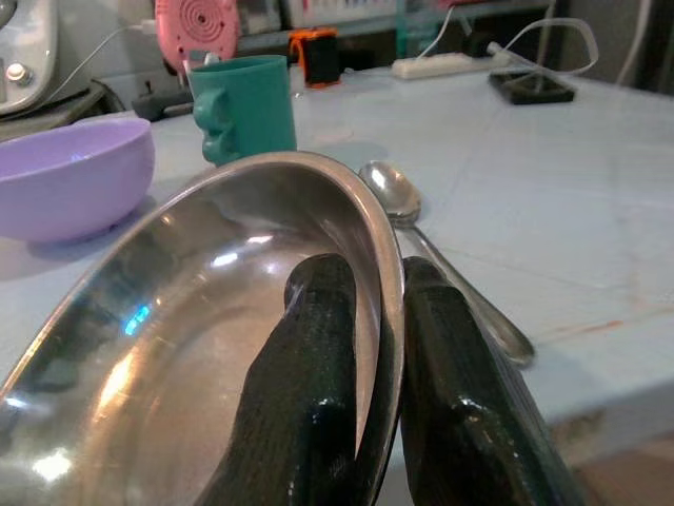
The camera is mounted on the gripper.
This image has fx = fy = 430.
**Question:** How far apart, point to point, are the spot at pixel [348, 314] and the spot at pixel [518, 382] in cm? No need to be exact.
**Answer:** 3

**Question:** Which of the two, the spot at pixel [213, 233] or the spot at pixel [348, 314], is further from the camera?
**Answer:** spot at pixel [213, 233]

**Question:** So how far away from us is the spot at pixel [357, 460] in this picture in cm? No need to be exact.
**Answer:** 6

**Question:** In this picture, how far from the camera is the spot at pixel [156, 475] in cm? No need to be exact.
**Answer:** 13

